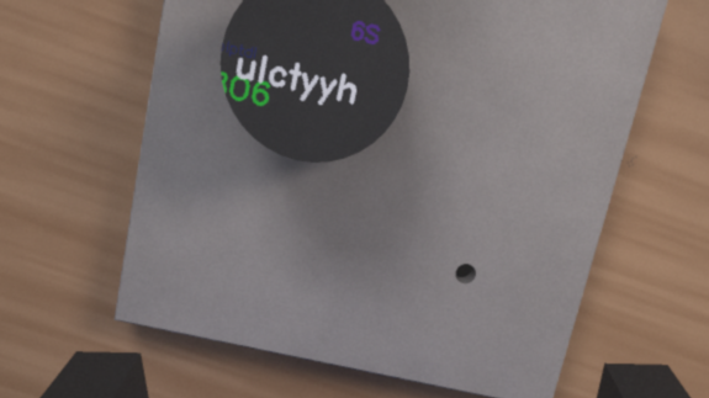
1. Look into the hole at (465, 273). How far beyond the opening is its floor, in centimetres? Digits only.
0.6
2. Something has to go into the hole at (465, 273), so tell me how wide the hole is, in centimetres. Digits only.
0.5
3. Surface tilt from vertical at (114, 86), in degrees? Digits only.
90
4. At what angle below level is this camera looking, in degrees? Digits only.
82
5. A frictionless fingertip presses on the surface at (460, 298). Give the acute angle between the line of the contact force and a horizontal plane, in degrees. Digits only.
90
